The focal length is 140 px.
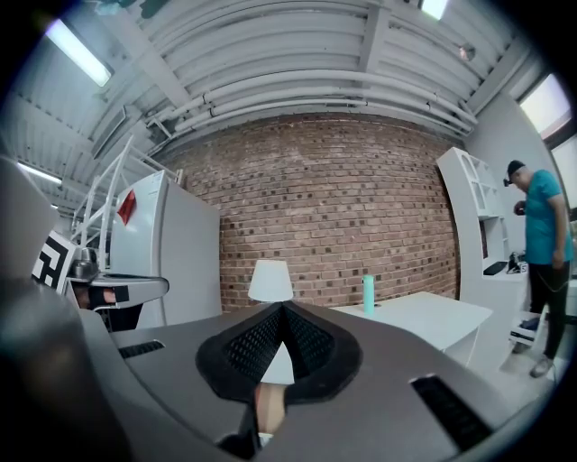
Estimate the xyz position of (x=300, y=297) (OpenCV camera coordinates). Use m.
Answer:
(0.094, 0.432, 0.879)

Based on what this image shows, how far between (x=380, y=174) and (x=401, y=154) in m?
0.394

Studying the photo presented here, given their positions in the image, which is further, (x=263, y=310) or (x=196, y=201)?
(x=196, y=201)

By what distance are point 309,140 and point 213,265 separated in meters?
1.253

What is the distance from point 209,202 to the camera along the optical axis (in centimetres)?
104.7

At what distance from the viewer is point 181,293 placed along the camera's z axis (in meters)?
0.532

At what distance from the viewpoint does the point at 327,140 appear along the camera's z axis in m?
1.026

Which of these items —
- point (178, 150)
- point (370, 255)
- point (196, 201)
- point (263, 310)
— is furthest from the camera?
point (178, 150)

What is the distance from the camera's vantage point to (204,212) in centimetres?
77.0

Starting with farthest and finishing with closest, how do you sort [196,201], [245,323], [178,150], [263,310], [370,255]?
[178,150], [370,255], [196,201], [263,310], [245,323]

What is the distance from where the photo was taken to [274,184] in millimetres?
1009

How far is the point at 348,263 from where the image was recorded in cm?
88.0

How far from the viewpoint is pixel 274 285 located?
0.544 m

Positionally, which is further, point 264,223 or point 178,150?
point 178,150

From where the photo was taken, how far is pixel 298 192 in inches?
38.63

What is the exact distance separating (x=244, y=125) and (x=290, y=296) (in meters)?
1.548

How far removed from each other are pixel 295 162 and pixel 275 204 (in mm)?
385

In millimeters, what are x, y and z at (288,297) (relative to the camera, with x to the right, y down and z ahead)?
(5, 274, 559)

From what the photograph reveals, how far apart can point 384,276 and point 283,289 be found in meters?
0.773

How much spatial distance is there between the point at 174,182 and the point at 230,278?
2.378ft

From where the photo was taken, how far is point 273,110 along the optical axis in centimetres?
107.0

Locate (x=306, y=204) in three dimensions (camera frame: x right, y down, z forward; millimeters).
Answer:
(138, -214, 964)
